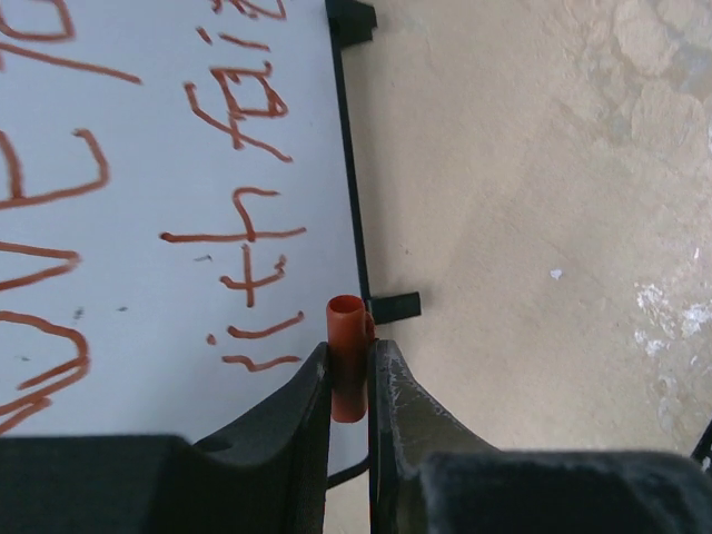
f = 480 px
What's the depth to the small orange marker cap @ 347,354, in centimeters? 13.7 centimeters, roughly.
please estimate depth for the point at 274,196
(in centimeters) The point at 274,196 sits about 21.9 centimeters away.
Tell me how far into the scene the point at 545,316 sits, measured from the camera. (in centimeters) I'd say 24.3 centimeters.
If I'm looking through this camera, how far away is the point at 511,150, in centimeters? That's 25.2 centimeters.
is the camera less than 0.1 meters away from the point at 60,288 nope
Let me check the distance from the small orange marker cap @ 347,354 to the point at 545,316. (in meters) Looks like 0.147 meters.
